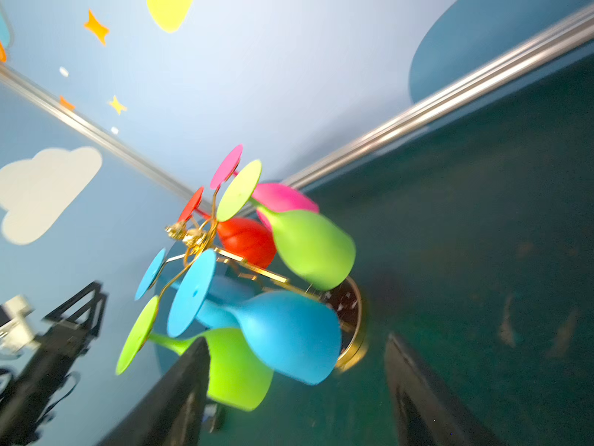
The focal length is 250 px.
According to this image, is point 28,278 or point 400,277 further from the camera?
point 28,278

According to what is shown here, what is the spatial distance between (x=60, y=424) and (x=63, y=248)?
1.308 ft

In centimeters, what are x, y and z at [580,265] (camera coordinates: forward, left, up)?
(28.5, -31.0, -4.4)

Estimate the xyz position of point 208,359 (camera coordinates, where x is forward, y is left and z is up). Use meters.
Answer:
(0.097, 0.033, -0.047)

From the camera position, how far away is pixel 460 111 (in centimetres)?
48.1

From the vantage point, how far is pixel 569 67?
0.381m

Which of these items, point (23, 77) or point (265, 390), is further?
point (23, 77)

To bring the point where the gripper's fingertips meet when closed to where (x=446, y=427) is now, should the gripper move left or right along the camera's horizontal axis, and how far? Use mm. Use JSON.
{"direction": "right", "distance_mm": 37}

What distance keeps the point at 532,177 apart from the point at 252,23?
1.666 feet

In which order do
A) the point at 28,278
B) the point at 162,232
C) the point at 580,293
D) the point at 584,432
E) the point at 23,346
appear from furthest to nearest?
1. the point at 162,232
2. the point at 28,278
3. the point at 23,346
4. the point at 580,293
5. the point at 584,432

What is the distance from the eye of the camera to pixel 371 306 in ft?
1.460

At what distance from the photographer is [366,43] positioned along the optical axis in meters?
0.431

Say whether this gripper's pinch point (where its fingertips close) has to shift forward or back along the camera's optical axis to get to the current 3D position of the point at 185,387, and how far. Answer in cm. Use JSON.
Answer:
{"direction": "back", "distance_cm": 2.1}

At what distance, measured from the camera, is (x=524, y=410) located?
0.892 feet

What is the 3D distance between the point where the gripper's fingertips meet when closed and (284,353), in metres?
0.185

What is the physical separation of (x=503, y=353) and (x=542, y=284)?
0.087m

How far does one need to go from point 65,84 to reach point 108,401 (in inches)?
32.04

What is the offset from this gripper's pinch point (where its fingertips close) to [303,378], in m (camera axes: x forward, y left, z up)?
(0.183, -0.010, -0.111)

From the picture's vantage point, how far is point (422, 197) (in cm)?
46.8

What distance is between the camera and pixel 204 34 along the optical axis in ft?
1.538

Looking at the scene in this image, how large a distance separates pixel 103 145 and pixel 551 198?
3.568 ft

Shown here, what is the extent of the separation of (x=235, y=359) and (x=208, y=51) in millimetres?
532

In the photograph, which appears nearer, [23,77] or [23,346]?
[23,346]

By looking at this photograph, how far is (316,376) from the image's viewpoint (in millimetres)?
283

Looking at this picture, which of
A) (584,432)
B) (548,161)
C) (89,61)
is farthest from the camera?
(89,61)

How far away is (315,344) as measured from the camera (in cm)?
27.4

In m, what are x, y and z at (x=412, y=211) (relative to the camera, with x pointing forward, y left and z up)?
(0.472, -0.215, 0.023)
